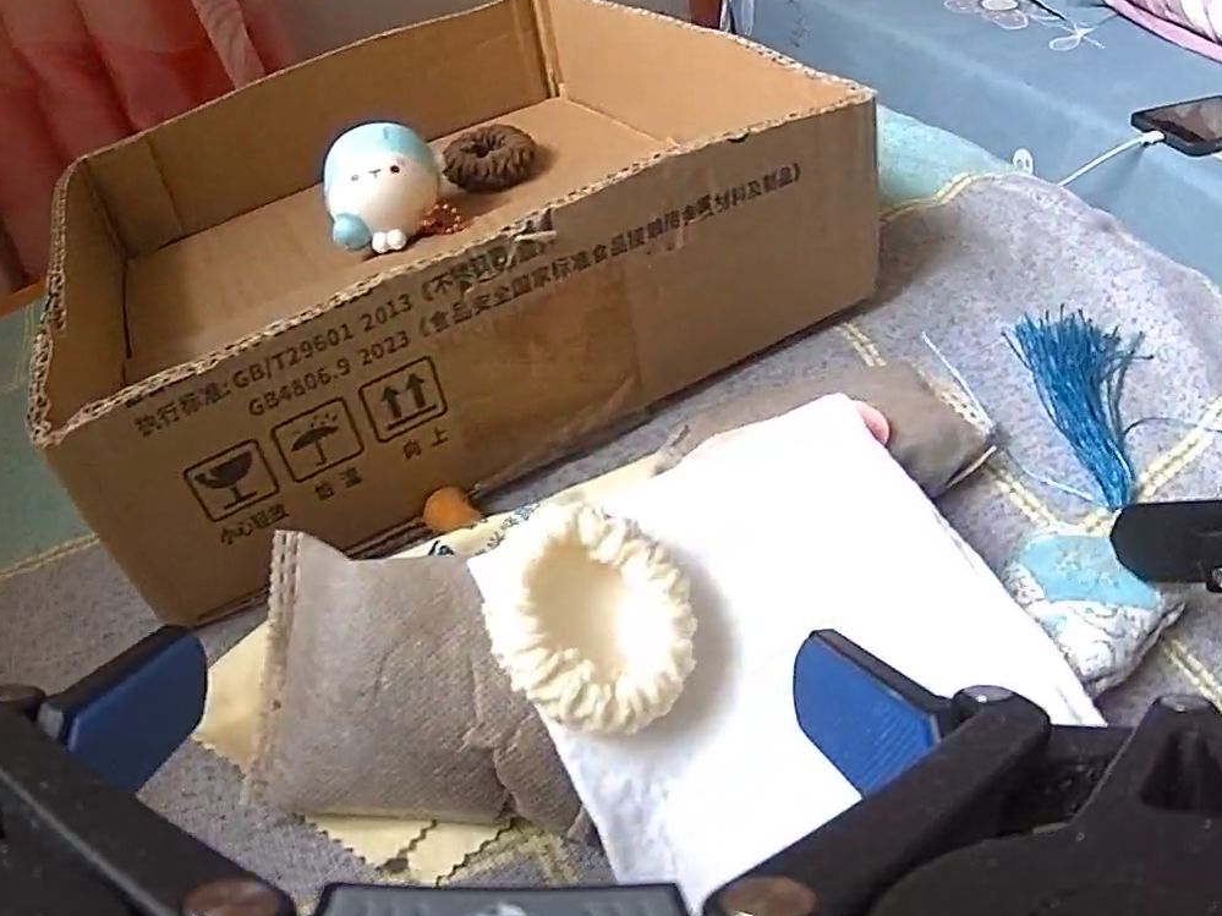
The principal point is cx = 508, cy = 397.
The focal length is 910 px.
What is the camera-relative position of the grey pouch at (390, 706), in millimeters, with the axes x right, y down, z forward?
-22, 59, 181
x, y, z in millimeters of the cream scrunchie relative to the camera (x right, y down, z forward)?
17, 38, 175
